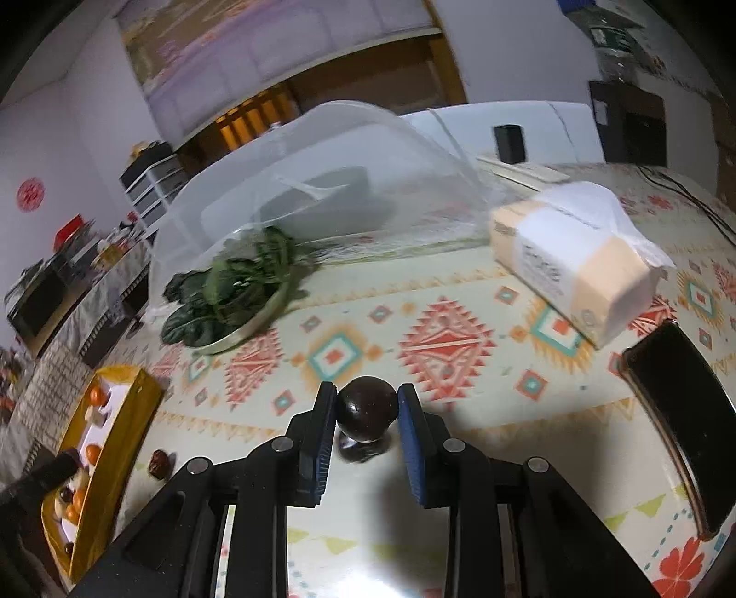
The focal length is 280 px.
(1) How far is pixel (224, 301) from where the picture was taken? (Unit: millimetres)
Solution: 271
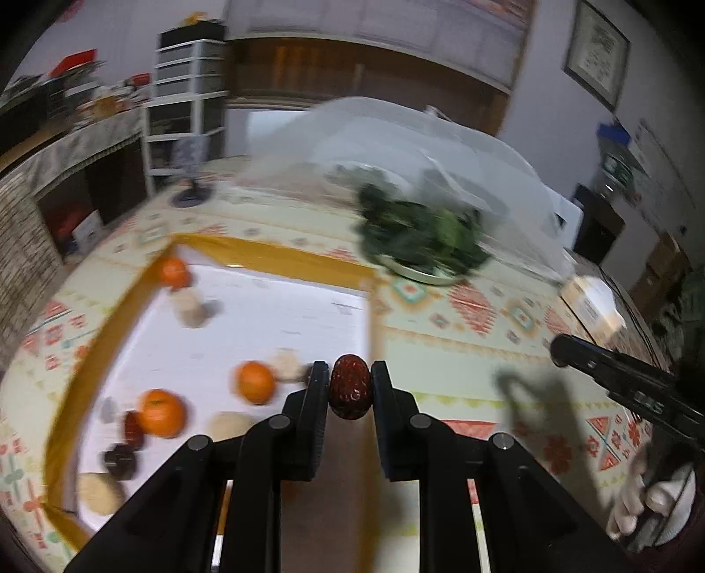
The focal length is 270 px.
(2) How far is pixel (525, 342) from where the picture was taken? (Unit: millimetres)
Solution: 305
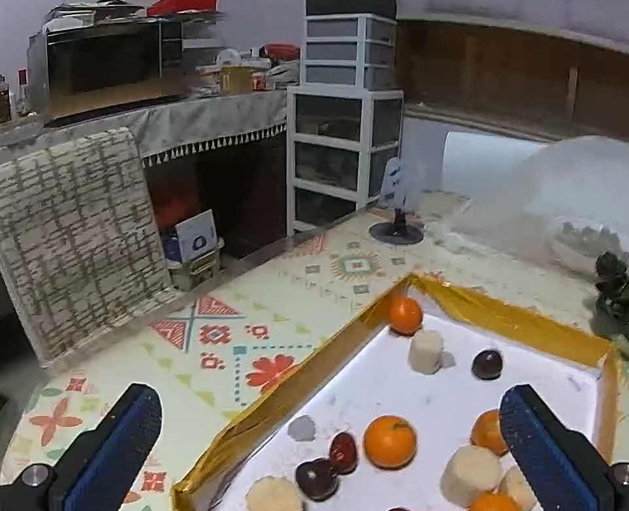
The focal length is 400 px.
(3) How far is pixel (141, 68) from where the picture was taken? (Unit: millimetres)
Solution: 1122
